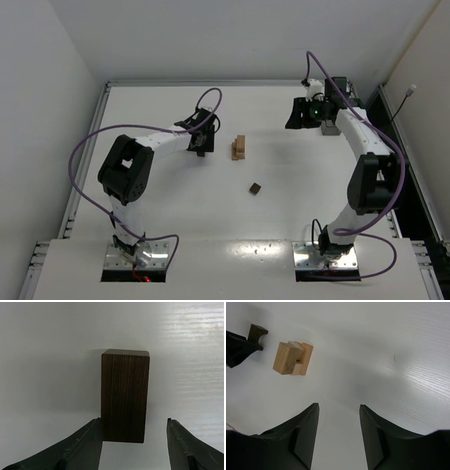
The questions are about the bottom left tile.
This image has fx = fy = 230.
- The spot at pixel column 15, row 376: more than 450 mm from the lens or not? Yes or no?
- No.
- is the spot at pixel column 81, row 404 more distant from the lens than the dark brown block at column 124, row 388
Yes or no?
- Yes.
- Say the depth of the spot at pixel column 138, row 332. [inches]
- 6.5 in.
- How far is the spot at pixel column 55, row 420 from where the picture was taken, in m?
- 0.191 m.
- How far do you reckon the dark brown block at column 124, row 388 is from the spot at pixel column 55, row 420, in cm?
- 7.9 cm.
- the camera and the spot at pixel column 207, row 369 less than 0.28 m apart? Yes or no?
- Yes.
